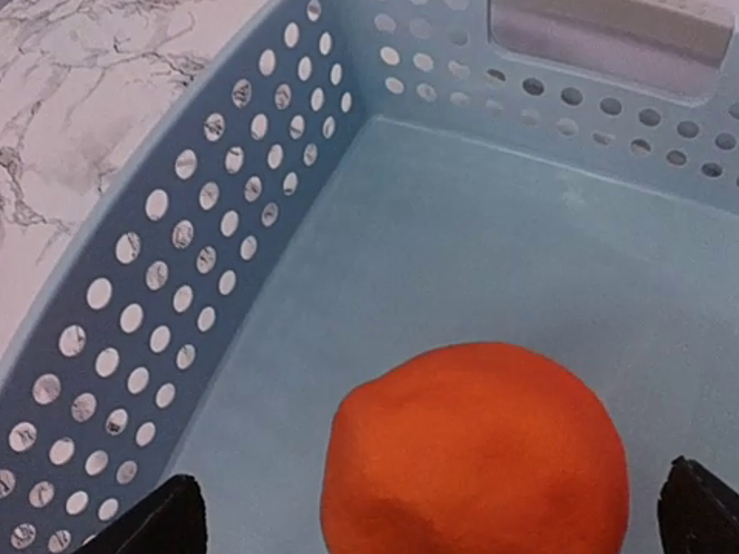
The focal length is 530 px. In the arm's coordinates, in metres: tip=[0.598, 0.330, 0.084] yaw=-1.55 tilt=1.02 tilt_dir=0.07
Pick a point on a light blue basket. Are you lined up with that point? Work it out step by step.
Light blue basket: pixel (380, 187)
Spot straight below the gripper: (446, 522)
Gap right in the image ≈ -0.023 m
Gap up in the image ≈ 0.128 m
Image right, in the arm's axes = (cos(yaw), sin(yaw)) = (cos(-1.55), sin(-1.55)) = (0.021, -1.000)
Image up, in the arm's axes = (-sin(yaw), cos(yaw)) = (1.000, 0.021)
Move = gap right × image right + gap up × image up = -0.023 × (0.021, -1.000) + 0.128 × (1.000, 0.021) = (0.128, 0.026) m
Target = tip + move = (0.598, 0.330) + (0.128, 0.026) = (0.726, 0.356) m
Length of the move = √(0.128² + 0.026²) = 0.131 m
Lined up (within 0.02 m)? 0.131 ≥ 0.02, so no
